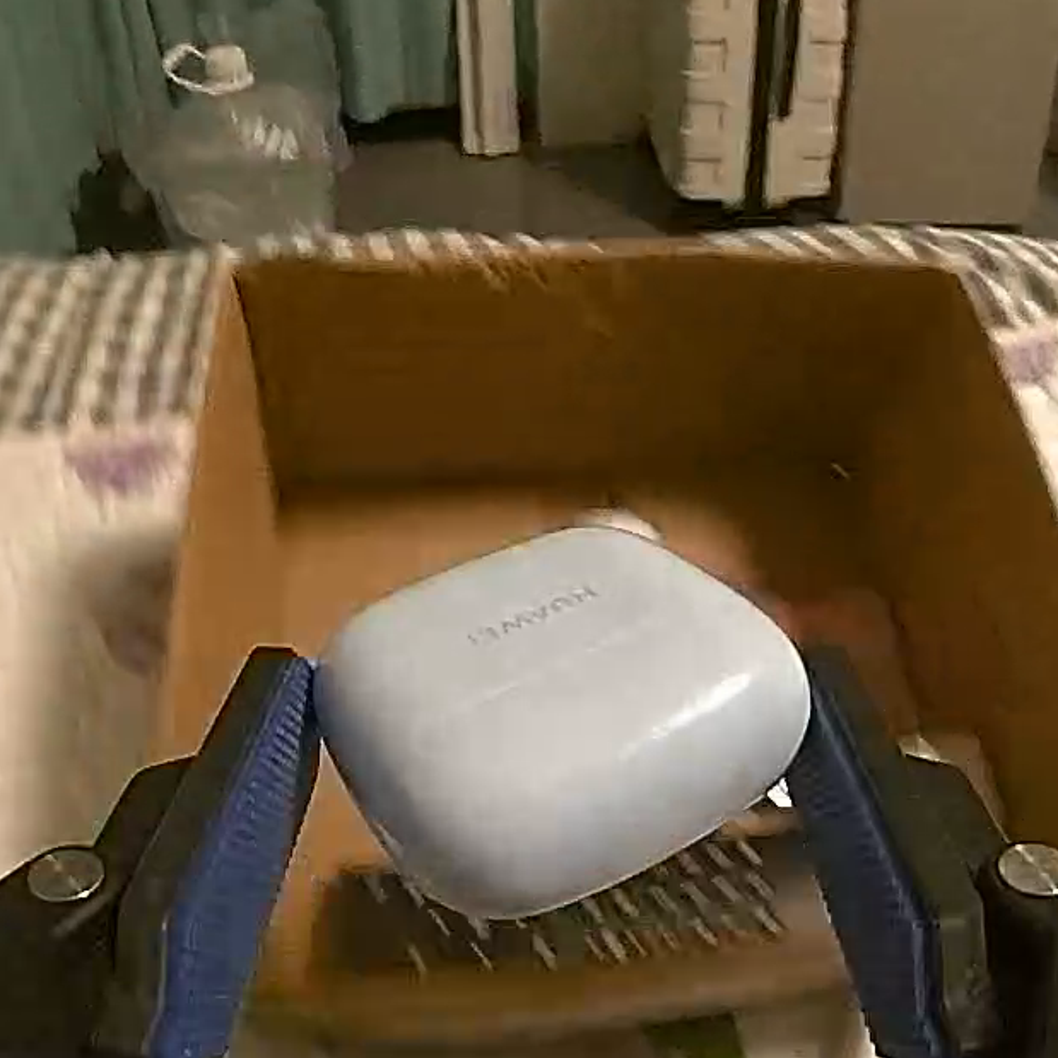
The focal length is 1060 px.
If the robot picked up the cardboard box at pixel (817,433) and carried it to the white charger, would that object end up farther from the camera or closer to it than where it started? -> Closer
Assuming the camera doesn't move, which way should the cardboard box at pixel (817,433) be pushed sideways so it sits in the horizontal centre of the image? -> Left
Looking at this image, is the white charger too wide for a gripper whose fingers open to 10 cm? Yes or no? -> No
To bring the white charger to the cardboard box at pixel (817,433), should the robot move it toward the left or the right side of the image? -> Right
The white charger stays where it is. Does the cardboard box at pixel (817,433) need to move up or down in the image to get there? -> Down
